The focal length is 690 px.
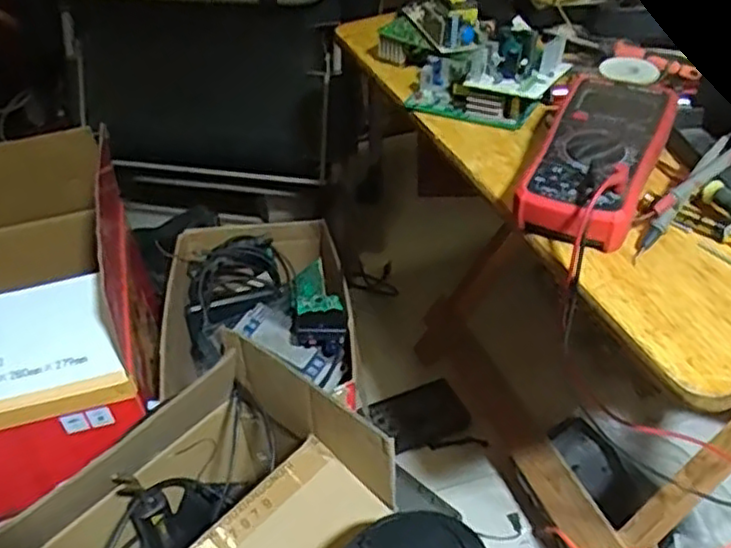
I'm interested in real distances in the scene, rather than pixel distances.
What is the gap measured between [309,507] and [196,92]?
75.0cm

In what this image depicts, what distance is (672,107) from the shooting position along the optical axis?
22.72 inches

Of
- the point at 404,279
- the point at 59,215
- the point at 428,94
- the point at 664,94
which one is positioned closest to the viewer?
the point at 664,94

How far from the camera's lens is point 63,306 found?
2.707 feet

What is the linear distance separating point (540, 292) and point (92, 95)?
0.815 meters

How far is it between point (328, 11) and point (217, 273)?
438 mm

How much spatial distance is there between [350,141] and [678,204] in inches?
29.59

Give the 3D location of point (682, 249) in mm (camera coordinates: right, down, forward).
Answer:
(236, -18, 515)

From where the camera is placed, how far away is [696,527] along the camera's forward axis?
82.9 cm

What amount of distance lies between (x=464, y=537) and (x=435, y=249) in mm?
830

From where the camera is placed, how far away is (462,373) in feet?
3.729

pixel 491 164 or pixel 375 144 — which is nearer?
pixel 491 164

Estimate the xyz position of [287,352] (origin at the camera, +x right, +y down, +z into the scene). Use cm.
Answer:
(-10.8, 10.9, 95.6)

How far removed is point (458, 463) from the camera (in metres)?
1.012

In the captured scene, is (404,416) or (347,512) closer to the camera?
(347,512)

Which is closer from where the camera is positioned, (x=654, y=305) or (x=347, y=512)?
(x=654, y=305)

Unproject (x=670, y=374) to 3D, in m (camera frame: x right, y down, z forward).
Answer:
(0.190, 0.063, 0.431)

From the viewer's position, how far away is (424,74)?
0.704 meters

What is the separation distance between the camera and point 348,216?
1.259 m

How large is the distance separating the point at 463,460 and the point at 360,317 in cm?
31.6

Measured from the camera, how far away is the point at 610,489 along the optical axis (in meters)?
0.934

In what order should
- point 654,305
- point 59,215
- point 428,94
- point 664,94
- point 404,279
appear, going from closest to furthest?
point 654,305 → point 664,94 → point 428,94 → point 59,215 → point 404,279

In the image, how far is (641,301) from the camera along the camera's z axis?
48.0 centimetres
